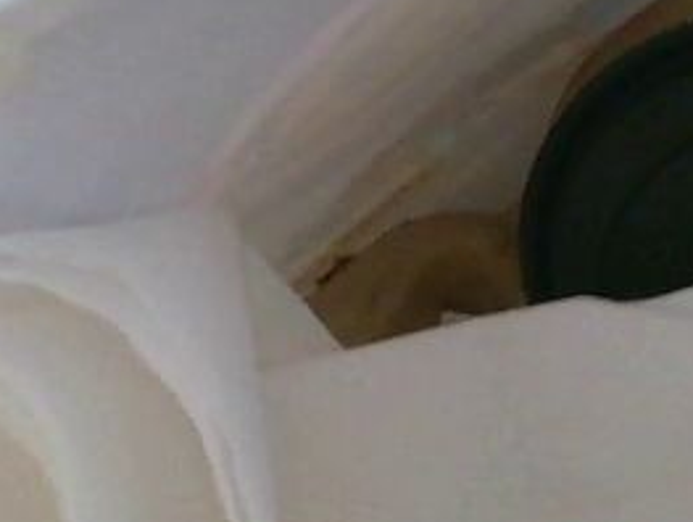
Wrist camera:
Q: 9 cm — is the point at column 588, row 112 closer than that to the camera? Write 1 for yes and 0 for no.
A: 0
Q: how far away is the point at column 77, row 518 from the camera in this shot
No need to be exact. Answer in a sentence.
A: Its depth is about 8 cm.
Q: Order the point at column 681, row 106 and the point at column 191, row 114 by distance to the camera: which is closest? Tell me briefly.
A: The point at column 191, row 114, it seems.
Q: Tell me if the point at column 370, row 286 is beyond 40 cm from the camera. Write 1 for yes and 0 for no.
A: 0
